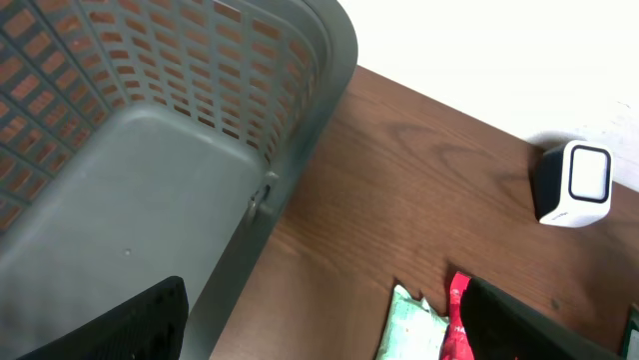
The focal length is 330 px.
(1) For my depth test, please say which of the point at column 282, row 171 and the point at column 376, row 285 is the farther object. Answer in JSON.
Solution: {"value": "point at column 376, row 285"}
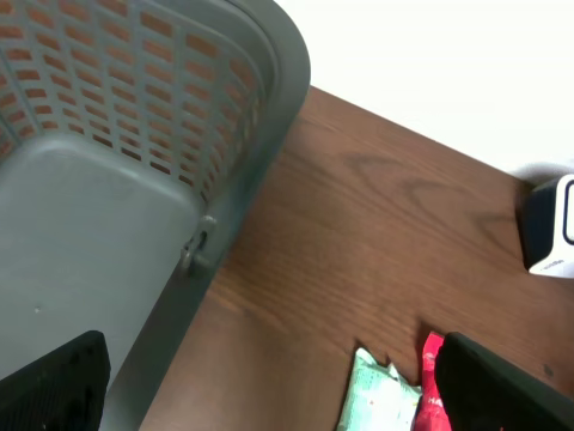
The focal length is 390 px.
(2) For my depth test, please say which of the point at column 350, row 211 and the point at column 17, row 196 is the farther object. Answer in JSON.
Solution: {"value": "point at column 350, row 211"}
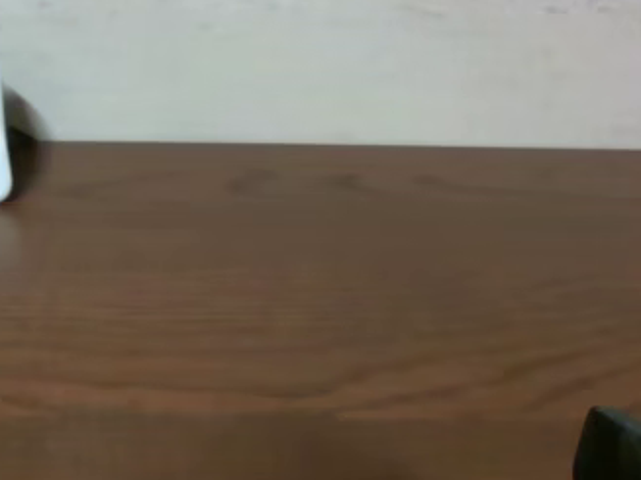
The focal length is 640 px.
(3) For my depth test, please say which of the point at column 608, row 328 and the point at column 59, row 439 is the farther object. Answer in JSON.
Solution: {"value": "point at column 608, row 328"}
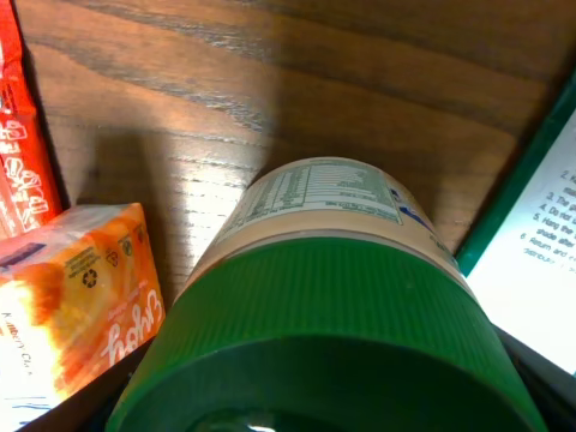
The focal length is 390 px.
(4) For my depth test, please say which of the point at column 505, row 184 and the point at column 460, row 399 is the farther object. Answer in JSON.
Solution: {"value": "point at column 505, row 184"}
